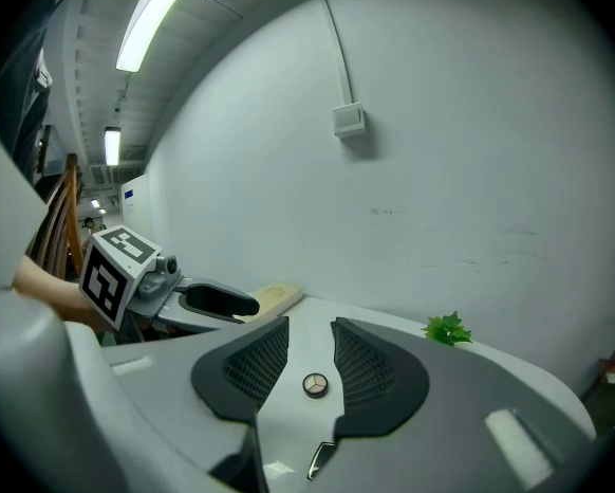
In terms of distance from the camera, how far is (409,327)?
377mm

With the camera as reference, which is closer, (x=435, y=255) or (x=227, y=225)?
(x=435, y=255)

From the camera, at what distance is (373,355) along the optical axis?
69 millimetres

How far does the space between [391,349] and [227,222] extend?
85.7 centimetres

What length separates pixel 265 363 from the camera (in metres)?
0.079

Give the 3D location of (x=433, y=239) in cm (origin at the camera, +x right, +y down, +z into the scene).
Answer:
(33.8, -1.8, 36.0)

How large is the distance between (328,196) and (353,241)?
162mm

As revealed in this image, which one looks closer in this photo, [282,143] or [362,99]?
[362,99]

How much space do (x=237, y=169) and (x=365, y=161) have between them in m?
0.559

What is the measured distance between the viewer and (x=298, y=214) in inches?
21.65

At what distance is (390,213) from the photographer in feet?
1.326

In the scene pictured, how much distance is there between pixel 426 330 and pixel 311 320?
32.1cm

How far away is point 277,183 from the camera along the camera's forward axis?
56.4cm

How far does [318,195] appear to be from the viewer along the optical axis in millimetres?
496

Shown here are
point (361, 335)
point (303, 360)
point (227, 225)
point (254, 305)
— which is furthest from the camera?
point (227, 225)

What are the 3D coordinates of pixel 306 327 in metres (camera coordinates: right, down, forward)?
(-0.002, 0.240, 0.445)

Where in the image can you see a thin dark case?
(320, 459)

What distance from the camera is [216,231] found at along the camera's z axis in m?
0.850
